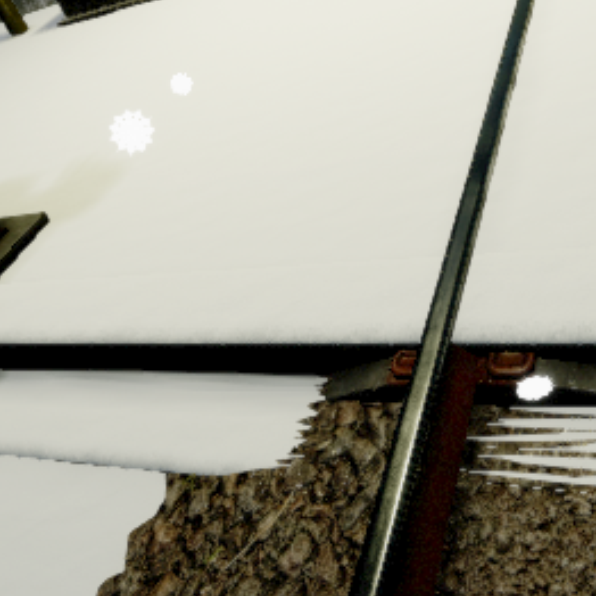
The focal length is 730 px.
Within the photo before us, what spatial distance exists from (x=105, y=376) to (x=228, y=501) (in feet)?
3.18

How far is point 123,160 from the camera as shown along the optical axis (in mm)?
4191

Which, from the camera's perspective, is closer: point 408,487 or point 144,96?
point 408,487

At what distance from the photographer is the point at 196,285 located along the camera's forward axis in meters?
2.85

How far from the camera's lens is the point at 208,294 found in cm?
277

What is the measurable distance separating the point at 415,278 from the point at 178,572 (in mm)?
1165

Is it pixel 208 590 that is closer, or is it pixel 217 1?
pixel 208 590

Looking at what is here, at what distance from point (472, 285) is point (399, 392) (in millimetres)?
400

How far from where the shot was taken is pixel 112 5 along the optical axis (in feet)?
23.6

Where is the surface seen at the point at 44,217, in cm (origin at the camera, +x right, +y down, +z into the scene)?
(-132, -43, 389)

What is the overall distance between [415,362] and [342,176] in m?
1.32

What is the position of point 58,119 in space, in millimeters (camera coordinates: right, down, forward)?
(-1686, -1269, 5235)

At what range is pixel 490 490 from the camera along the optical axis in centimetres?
195

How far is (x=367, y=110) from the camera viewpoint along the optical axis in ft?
11.5

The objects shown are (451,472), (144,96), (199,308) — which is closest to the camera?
(451,472)

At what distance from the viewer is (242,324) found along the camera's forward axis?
8.37 feet

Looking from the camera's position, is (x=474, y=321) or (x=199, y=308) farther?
(x=199, y=308)

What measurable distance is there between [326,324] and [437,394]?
55cm

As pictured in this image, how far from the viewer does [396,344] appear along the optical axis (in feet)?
7.47

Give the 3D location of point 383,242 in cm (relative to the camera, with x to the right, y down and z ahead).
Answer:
(32, -21, 266)

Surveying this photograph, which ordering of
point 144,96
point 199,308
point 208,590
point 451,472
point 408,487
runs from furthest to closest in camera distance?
point 144,96 → point 199,308 → point 208,590 → point 451,472 → point 408,487

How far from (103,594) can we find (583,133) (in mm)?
2310

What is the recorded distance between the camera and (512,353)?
2105 mm
